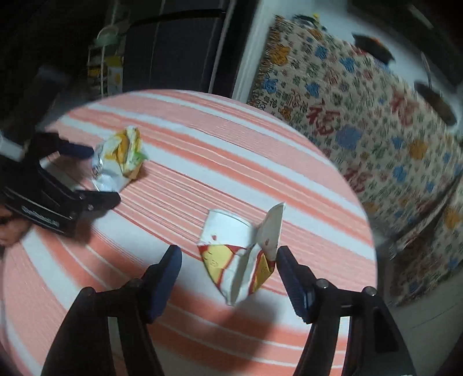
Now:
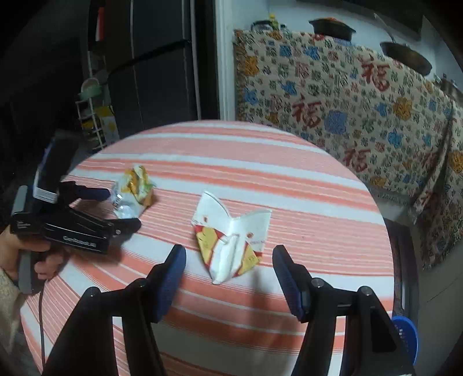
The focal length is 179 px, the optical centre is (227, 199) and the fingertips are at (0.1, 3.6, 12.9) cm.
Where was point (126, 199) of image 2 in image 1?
[109, 167]
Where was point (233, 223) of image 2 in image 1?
[232, 228]
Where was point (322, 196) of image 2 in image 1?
[325, 217]
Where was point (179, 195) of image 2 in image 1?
[173, 175]
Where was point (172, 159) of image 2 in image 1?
[174, 128]
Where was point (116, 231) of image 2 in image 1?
[88, 207]
